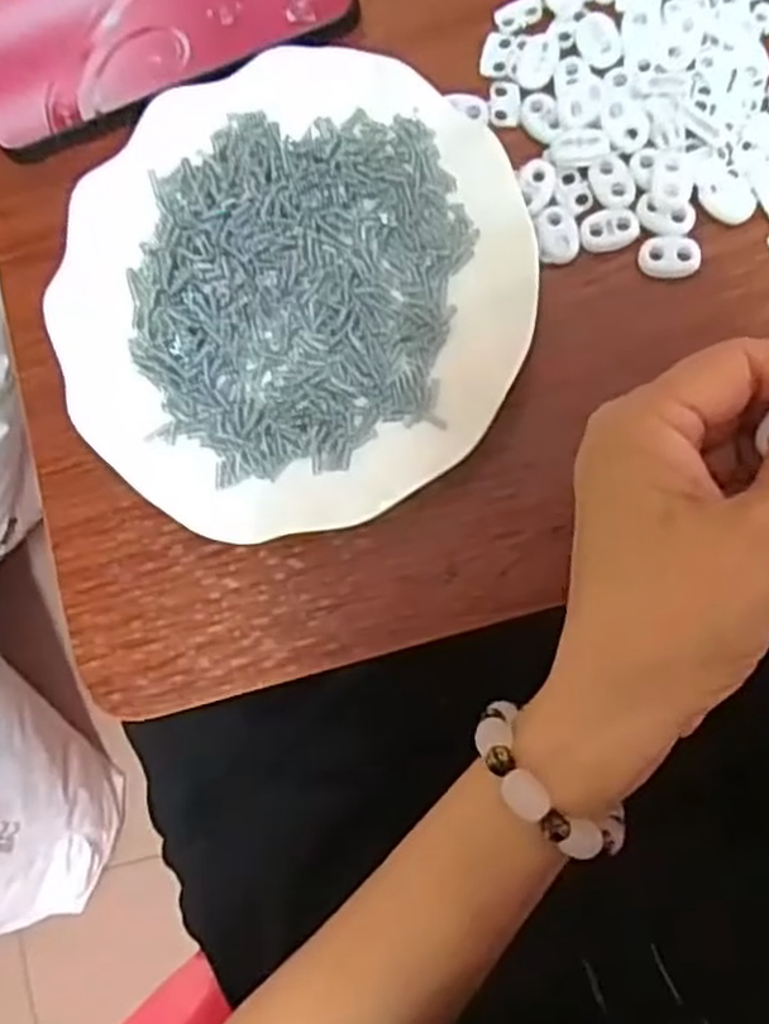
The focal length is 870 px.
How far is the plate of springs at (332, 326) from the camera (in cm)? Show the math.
Edge pixels: (290, 45), (290, 535)
Actual size: about 19.2 cm
Apparent size = 535 - 45 = 490 px
Depth = focal length * actual size / apparent size = 870 * 19.2 / 490 = 34.1 cm
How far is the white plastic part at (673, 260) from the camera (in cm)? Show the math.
Edge pixels: (637, 257), (701, 257)
Actual size: about 2.5 cm
Apparent size = 701 - 637 = 64 px
Depth = focal length * actual size / apparent size = 870 * 2.5 / 64 = 34.0 cm
